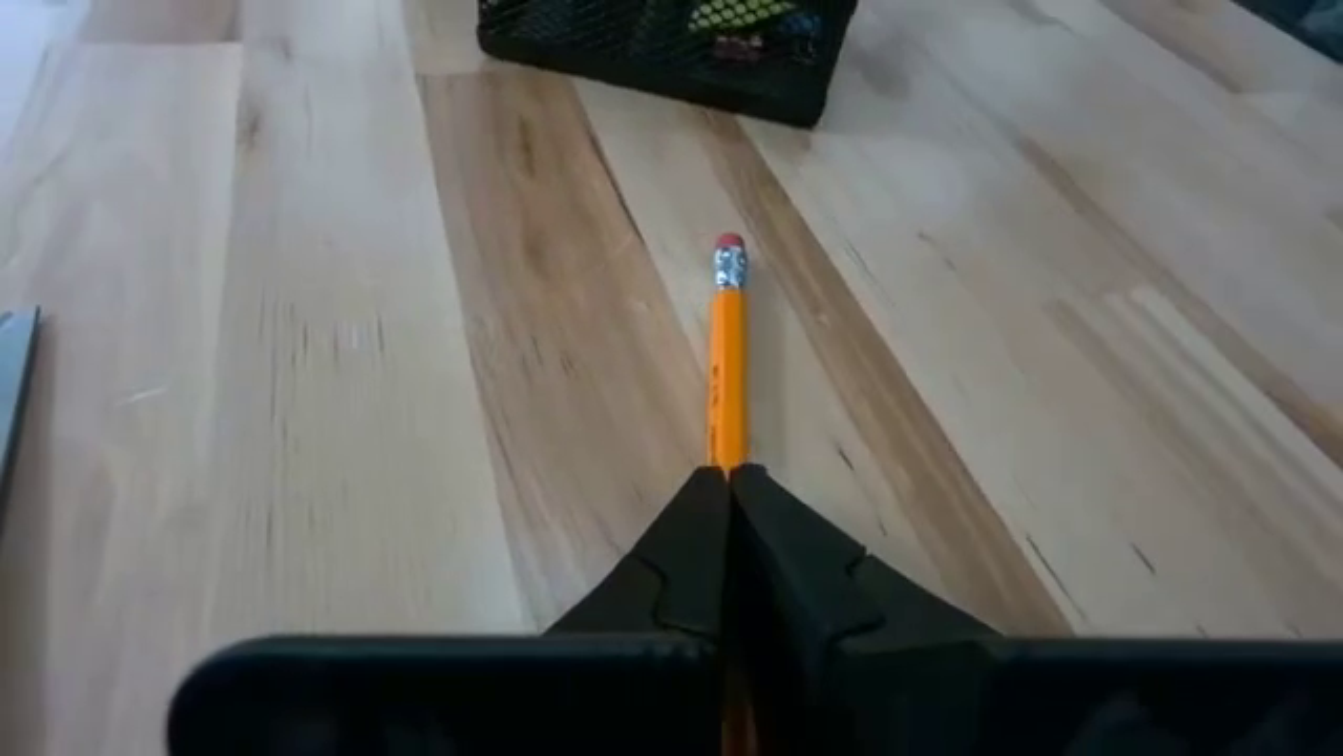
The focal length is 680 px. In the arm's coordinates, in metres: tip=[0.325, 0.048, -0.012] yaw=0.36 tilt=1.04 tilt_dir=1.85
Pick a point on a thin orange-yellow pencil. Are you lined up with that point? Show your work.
Thin orange-yellow pencil: at (729, 255)
Where the gripper would land if it went straight down: (732, 519)
Error right in the image ~ 0.001 m
Error up in the image ~ 0.059 m
Image right, in the arm's axes = (cos(yaw), sin(yaw)) = (cos(0.36), sin(0.36)) = (0.936, 0.352)
Image up, in the arm's axes = (-sin(yaw), cos(yaw)) = (-0.352, 0.936)
Move = error right * image right + error up * image up = 0.001 * (0.936, 0.352) + 0.059 * (-0.352, 0.936) = (-0.020, 0.056) m
New position = tip + move = (0.325, 0.048) + (-0.020, 0.056) = (0.305, 0.104) m
Length of the move = sqrt((-0.020)**2 + 0.056**2) = 0.059 m
Lined up (within 0.02 m)? 0.059 >= 0.02, so no
